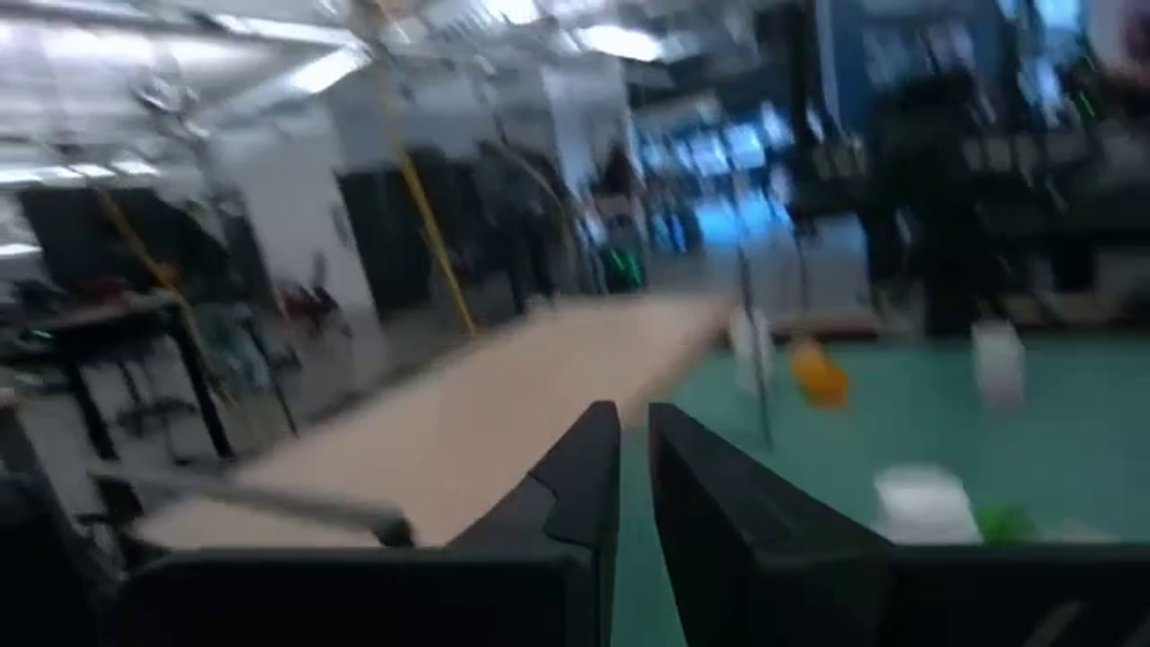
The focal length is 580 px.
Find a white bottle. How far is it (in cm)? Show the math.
Location: (999, 353)
Edges: (998, 322), (998, 407)
Size in pixels = 407 − 322 = 85 px
Real size ≈ 7.6 cm
Distance = focal length × real size / size in pixels = 580 × 7.6 / 85 = 51.9 cm
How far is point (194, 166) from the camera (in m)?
3.48
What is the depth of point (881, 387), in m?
0.60
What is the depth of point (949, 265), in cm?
64.9
